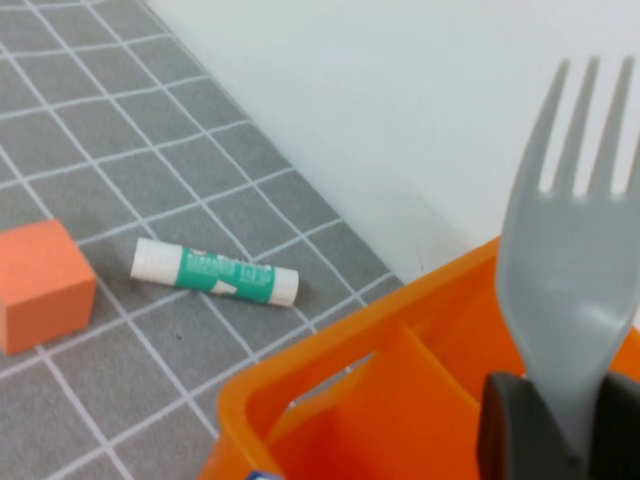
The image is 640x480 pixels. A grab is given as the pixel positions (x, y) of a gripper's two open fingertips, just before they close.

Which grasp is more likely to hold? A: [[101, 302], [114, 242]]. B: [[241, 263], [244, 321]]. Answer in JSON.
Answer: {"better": "B", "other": "slips"}

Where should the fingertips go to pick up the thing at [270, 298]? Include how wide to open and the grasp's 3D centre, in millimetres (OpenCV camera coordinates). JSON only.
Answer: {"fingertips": [[195, 248], [203, 318]], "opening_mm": 49, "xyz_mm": [-63, 14, 327]}

